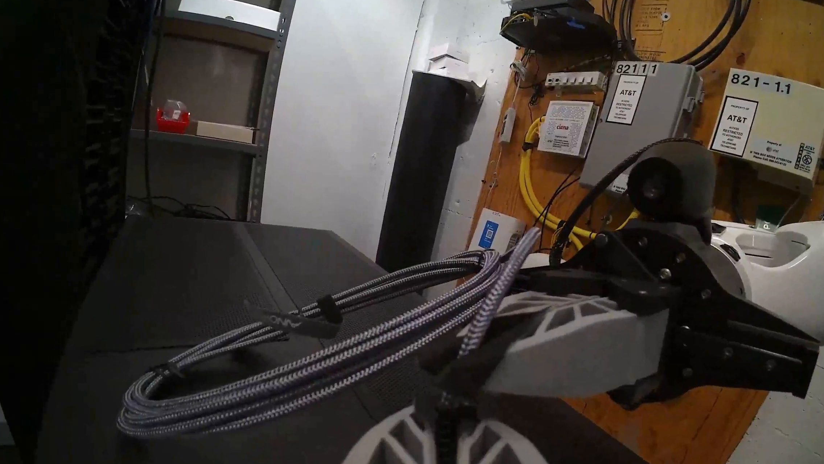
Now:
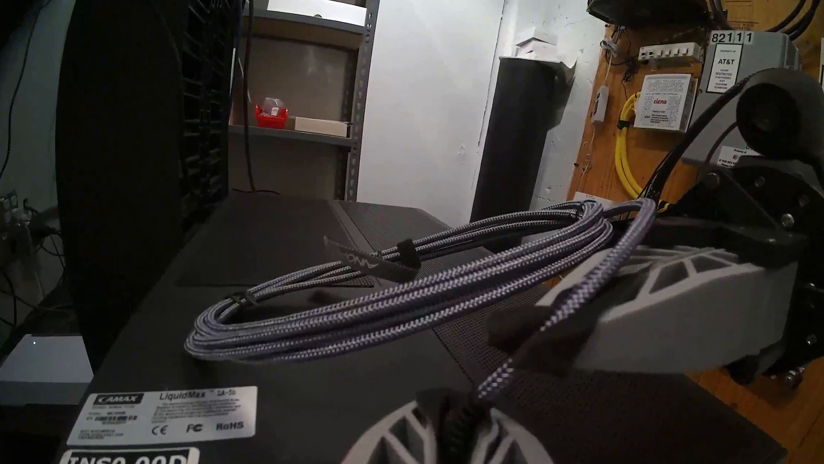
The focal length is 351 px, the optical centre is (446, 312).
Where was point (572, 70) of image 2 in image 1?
[482, 89]
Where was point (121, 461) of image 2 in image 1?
out of view
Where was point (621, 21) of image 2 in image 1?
[532, 45]
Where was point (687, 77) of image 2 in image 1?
[589, 105]
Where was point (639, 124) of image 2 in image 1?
[542, 147]
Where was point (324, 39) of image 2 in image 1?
[234, 40]
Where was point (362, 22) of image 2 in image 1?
[274, 27]
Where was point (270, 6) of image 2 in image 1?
[182, 6]
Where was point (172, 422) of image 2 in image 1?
out of view
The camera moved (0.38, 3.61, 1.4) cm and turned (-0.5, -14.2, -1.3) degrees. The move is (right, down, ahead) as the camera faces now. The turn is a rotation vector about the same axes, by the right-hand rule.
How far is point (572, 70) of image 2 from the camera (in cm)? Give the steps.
Same point in image 1: (482, 89)
Lens distortion: too large to triangulate
Depth by eye ≈ 140.6 cm
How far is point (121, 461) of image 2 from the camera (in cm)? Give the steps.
Same point in image 1: out of view, so can't triangulate
Depth by eye ≈ 9.6 cm
